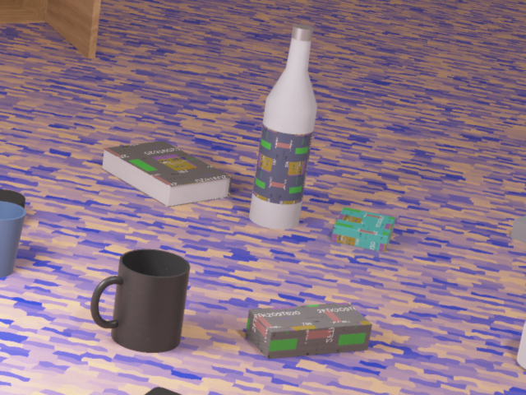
The bottle at pixel column 285, row 141: more than 13 ft from the lens or not? (yes/no)
Answer: no
The point at column 178, row 99: more than 16 ft from the lens or not? (yes/no)
Answer: no
The box at pixel column 363, row 230: more than 3 ft from the lens or not? (yes/no)
Answer: yes
The book at pixel column 166, row 174: more than 4.9 ft from the lens or not? (yes/no)
Answer: yes
The point at column 57, row 49: more than 12 ft from the lens or not? (yes/no)
Answer: no
The point at column 320, row 234: more than 5 ft from the lens or not? (yes/no)
Answer: yes
